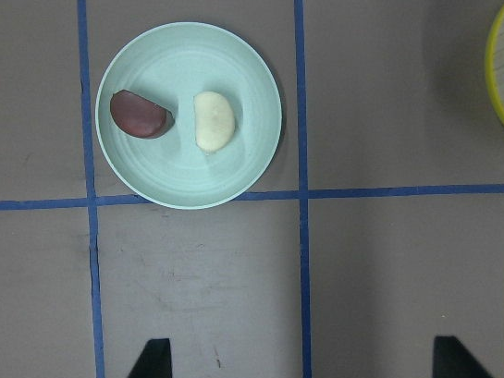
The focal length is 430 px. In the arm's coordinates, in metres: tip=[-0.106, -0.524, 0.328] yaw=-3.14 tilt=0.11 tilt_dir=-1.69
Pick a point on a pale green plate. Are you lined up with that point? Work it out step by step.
Pale green plate: pixel (178, 60)
Where the gripper would land: (275, 241)
Gap right in the image ≈ -0.106 m
Gap up in the image ≈ 0.205 m
Image right, in the arm's axes = (cos(yaw), sin(yaw)) = (cos(-3.14), sin(-3.14)) = (-1.000, -0.002)
Image up, in the arm's axes = (-sin(yaw), cos(yaw)) = (0.002, -1.000)
Move = gap right × image right + gap up × image up = -0.106 × (-1.000, -0.002) + 0.205 × (0.002, -1.000) = (0.106, -0.205) m
Target = tip + move = (-0.106, -0.524) + (0.106, -0.205) = (0.000, -0.729) m
Length of the move = √(0.106² + (-0.205)²) = 0.231 m
Lined up (within 0.02 m)? 0.231 ≥ 0.02, so no
